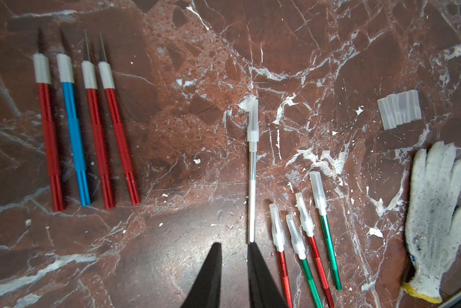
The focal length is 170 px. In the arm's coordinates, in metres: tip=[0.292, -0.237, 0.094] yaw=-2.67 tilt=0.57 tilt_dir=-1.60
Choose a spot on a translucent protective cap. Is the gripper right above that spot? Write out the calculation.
Translucent protective cap: pixel (277, 231)
Where the gripper would land: (210, 208)
Offset right in the picture ≈ 0.070 m
Offset up in the picture ≈ -0.026 m
Picture right, in the arm's axes = (cos(yaw), sin(yaw)) = (cos(-2.67), sin(-2.67)) = (-0.891, -0.454)
Picture up, in the arm's axes = (-sin(yaw), cos(yaw)) = (0.454, -0.891)
Move = offset right * picture right + offset up * picture up = 0.070 * (-0.891, -0.454) + (-0.026) * (0.454, -0.891) = (-0.074, -0.009) m
New position = tip + move = (0.292, -0.237) + (-0.074, -0.009) = (0.218, -0.246) m
Distance to move = sqrt((-0.074)^2 + (-0.009)^2) = 0.075 m
Lined up (within 0.02 m)? 0.075 >= 0.02, so no
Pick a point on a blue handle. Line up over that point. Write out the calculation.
Blue handle: pixel (74, 126)
Where the gripper would land: (210, 208)
Offset right in the picture ≈ -0.110 m
Offset up in the picture ≈ 0.072 m
Picture right, in the arm's axes = (cos(yaw), sin(yaw)) = (cos(-2.67), sin(-2.67)) = (-0.891, -0.454)
Picture up, in the arm's axes = (-sin(yaw), cos(yaw)) = (0.454, -0.891)
Move = offset right * picture right + offset up * picture up = -0.110 * (-0.891, -0.454) + 0.072 * (0.454, -0.891) = (0.131, -0.014) m
New position = tip + move = (0.292, -0.237) + (0.131, -0.014) = (0.423, -0.251) m
Distance to move = sqrt(0.131^2 + (-0.014)^2) = 0.132 m
Lined up already (within 0.02 m)? 0.132 >= 0.02, so no
